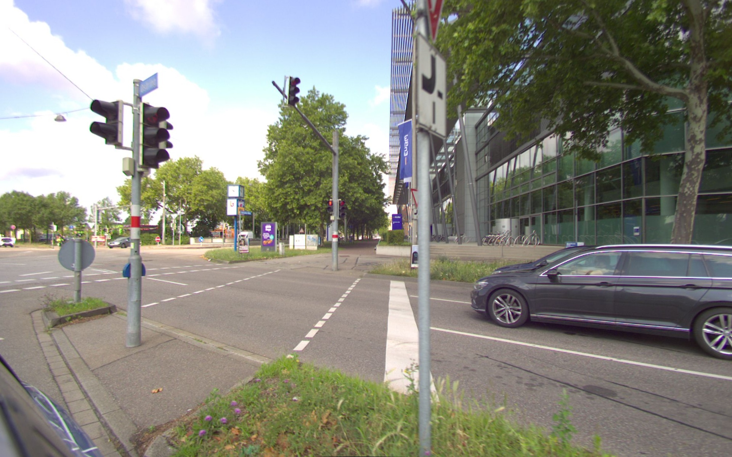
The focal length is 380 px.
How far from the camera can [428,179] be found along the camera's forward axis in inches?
1249

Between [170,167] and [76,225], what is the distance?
62.8 feet

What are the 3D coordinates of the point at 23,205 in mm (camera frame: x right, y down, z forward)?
(-53578, -3443, 60447)

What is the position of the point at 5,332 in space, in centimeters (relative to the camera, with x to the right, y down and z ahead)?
(-580, 168, 623)

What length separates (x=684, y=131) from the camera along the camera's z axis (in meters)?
13.6

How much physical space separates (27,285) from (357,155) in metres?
28.9

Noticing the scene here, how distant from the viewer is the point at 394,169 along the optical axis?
41.4 m

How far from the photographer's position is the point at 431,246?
26.0 meters

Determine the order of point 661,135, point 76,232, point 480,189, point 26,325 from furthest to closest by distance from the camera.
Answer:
point 76,232
point 480,189
point 661,135
point 26,325

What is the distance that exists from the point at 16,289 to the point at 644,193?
50.6 metres

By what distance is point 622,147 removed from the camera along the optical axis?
13953 millimetres

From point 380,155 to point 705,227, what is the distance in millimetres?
32037

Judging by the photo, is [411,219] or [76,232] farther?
[76,232]

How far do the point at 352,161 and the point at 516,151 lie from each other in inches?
684

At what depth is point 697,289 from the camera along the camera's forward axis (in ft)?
16.1

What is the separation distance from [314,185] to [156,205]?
144ft

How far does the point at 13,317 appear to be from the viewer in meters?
7.47

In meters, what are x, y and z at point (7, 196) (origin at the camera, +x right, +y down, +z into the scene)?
(-63.46, -5.37, 68.43)

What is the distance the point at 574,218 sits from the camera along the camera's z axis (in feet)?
224

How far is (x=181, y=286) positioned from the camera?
494 inches

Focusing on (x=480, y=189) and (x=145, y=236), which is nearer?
(x=480, y=189)

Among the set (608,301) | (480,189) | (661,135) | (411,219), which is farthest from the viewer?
(480,189)
